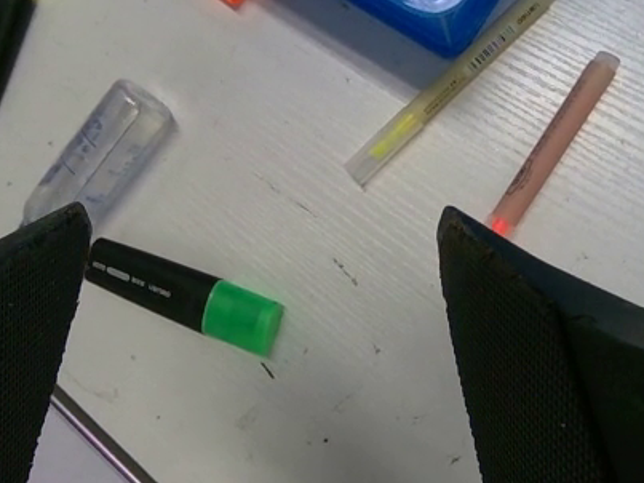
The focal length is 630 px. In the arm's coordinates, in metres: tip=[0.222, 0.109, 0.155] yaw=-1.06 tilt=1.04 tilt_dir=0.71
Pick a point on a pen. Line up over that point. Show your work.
Pen: pixel (534, 3)
Spot straight below the gripper: (373, 223)
Gap right in the image ≈ 0.072 m
Gap up in the image ≈ 0.092 m
Image right, in the arm's axes = (cos(yaw), sin(yaw)) = (cos(-1.06), sin(-1.06)) = (0.489, -0.872)
Image up, in the arm's axes = (-sin(yaw), cos(yaw)) = (0.872, 0.489)
Move = gap right × image right + gap up × image up = 0.072 × (0.489, -0.872) + 0.092 × (0.872, 0.489) = (0.115, -0.018) m
Goal = tip + move = (0.222, 0.109) + (0.115, -0.018) = (0.337, 0.091) m
Length of the move = √(0.115² + (-0.018)²) = 0.116 m
Lined up before moving (within 0.02 m)? 0.116 ≥ 0.02, so no
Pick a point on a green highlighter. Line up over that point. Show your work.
Green highlighter: pixel (208, 304)
Spot straight below the gripper: (373, 223)
Gap right in the image ≈ -0.075 m
Gap up in the image ≈ -0.037 m
Image right, in the arm's axes = (cos(yaw), sin(yaw)) = (cos(-1.06), sin(-1.06)) = (0.489, -0.872)
Image up, in the arm's axes = (-sin(yaw), cos(yaw)) = (0.872, 0.489)
Move = gap right × image right + gap up × image up = -0.075 × (0.489, -0.872) + (-0.037) × (0.872, 0.489) = (-0.069, 0.047) m
Goal = tip + move = (0.222, 0.109) + (-0.069, 0.047) = (0.153, 0.156) m
Length of the move = √((-0.069)² + 0.047²) = 0.083 m
Lined up before moving (within 0.02 m)? 0.083 ≥ 0.02, so no
